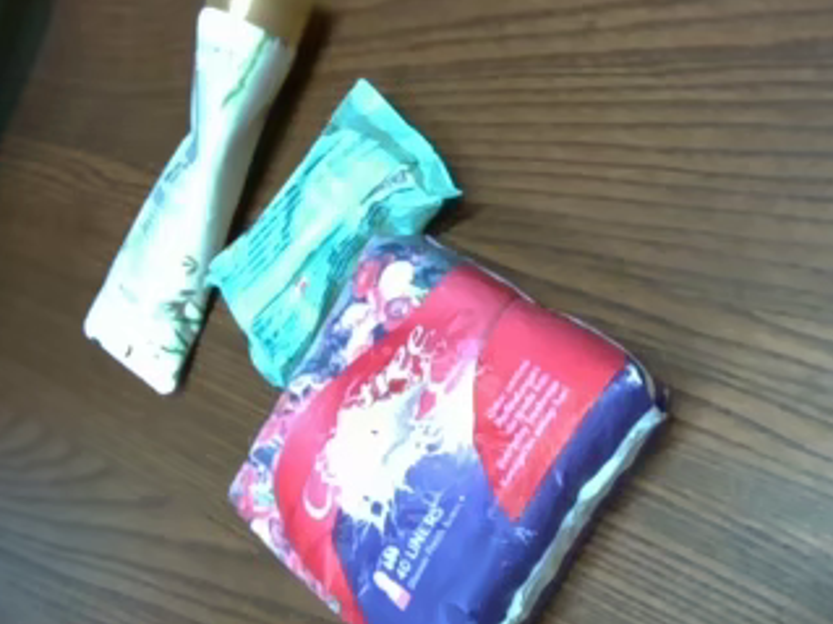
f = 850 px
To crop this photo so the purple package is cut out but the tube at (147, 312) stays in, which side should be trimmed: left or right? Answer: Right
If a robot cleared objects in order of distance from the camera, farthest first, would the purple package be cleared before the tube? Answer: No
Reading the objects left to right like words in a sentence, does the purple package come after or before the tube? Answer: After
